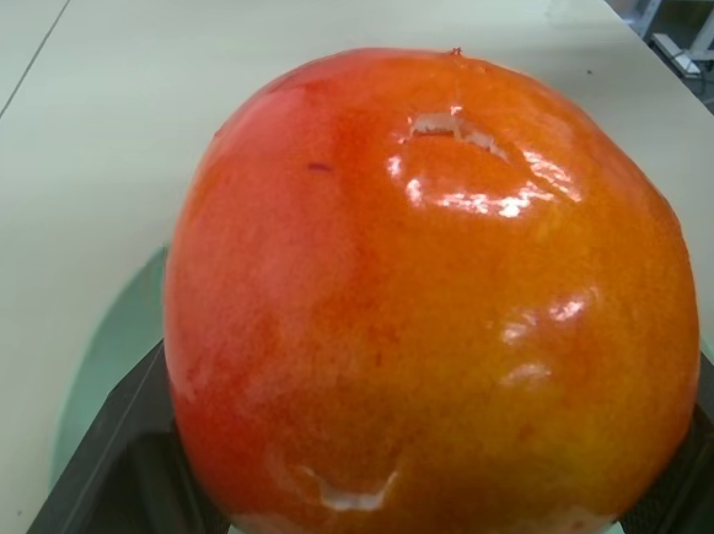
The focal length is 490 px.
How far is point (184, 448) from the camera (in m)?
0.061
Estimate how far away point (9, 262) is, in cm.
19.6
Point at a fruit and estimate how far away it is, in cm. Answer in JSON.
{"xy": [424, 295], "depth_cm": 5.1}
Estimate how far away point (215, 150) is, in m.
0.063
